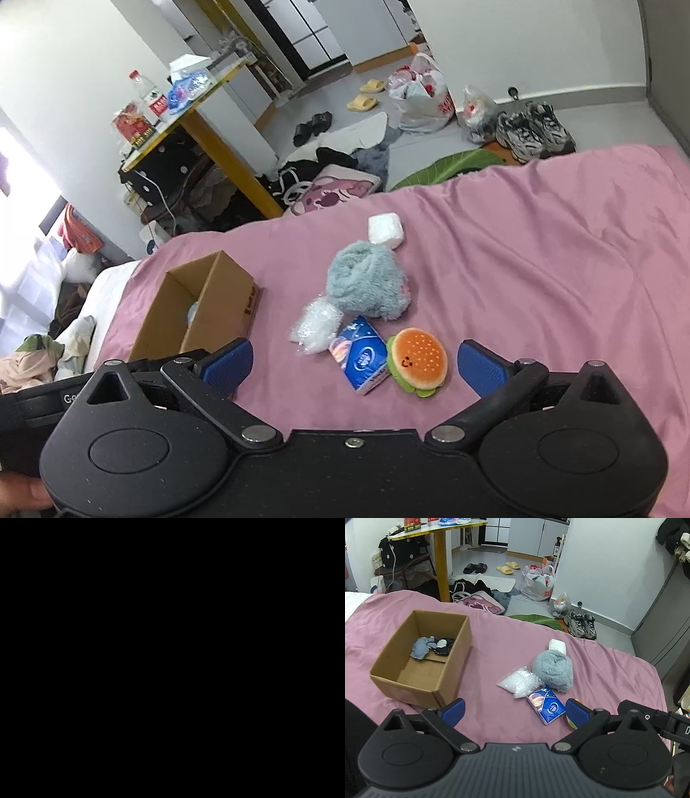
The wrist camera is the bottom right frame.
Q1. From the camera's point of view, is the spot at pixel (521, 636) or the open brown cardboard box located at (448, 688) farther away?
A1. spot at pixel (521, 636)

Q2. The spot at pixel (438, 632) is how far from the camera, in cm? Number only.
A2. 36.2

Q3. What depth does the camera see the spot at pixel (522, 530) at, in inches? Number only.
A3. 67.8

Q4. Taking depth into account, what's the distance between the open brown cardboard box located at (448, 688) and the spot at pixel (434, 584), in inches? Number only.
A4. 47.5

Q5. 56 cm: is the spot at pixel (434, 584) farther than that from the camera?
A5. Yes

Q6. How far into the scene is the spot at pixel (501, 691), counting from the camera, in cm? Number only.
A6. 32.8

